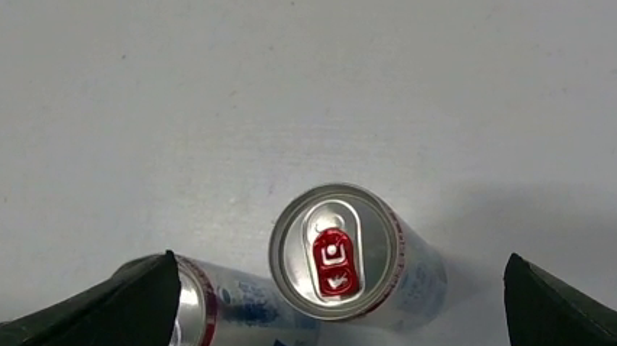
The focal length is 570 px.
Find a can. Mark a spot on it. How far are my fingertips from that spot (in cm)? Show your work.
Where the fingertips would meet: at (338, 274), depth ≈ 14.9 cm
Can: at (349, 262), depth ≈ 21.0 cm
Forward = object depth − fingertip depth = 21.0 − 14.9 = 6.1 cm
Right of the fingertips ≈ 0.2 cm
Down from the fingertips ≈ 0.3 cm
Straight-line distance = √(forward² + right² + down²) = √(6.1² + 0.2² + 0.3²) = 6.1 cm
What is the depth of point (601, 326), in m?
0.095
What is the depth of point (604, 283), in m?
0.308
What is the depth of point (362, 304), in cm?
20.7
